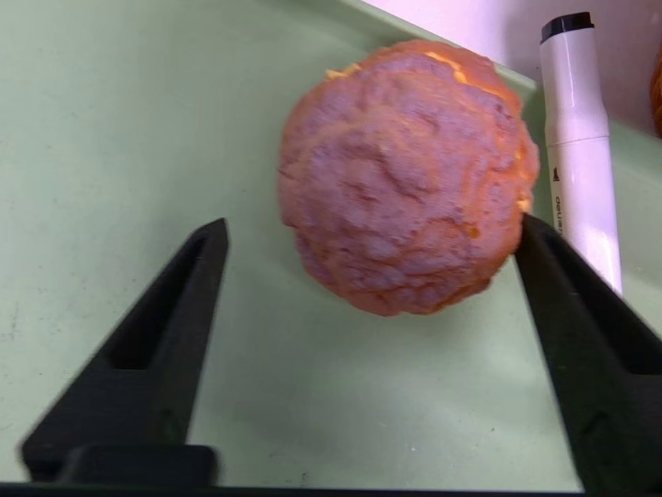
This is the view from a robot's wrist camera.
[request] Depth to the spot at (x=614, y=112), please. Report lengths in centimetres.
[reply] 15.9
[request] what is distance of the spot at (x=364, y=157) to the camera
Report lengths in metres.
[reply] 0.099
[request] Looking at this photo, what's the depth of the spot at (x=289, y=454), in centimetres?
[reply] 15.2
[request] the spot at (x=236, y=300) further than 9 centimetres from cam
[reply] yes
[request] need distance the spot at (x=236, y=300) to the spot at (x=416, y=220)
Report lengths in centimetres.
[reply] 7.8
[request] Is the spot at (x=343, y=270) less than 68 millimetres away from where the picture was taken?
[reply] no
